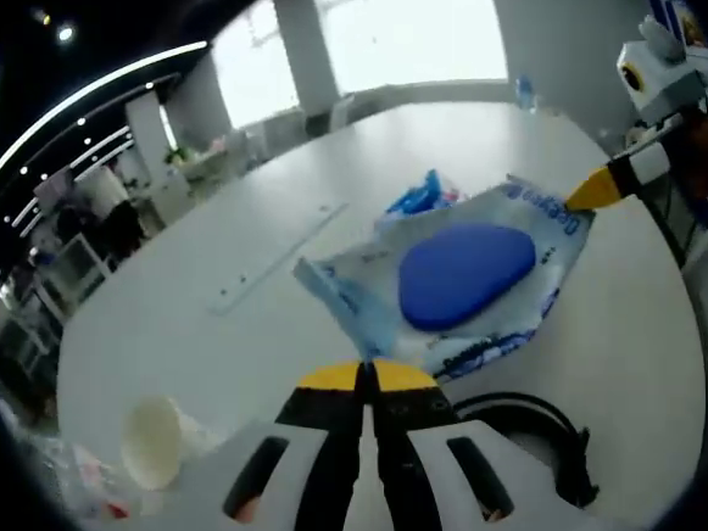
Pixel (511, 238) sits 0.5 feet from the camera.
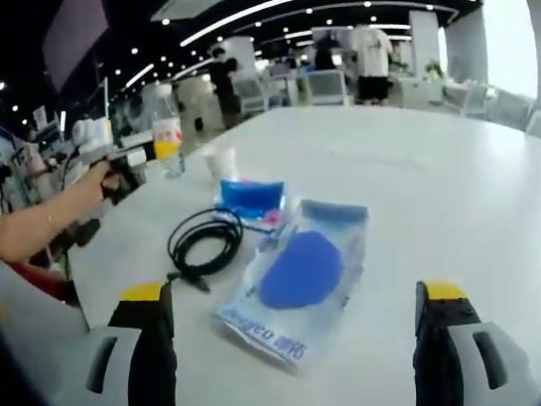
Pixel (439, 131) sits 1.6 feet from the camera.
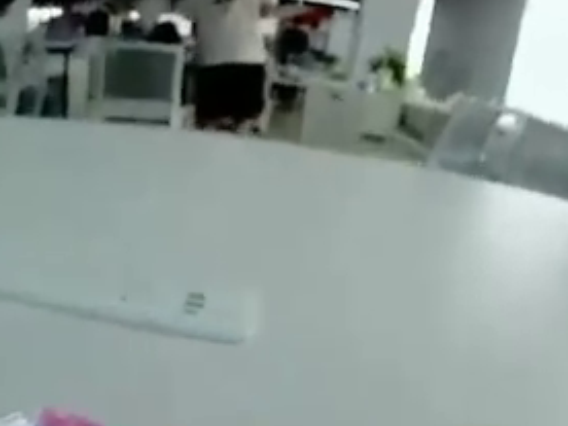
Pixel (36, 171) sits 1.7 feet from the camera.
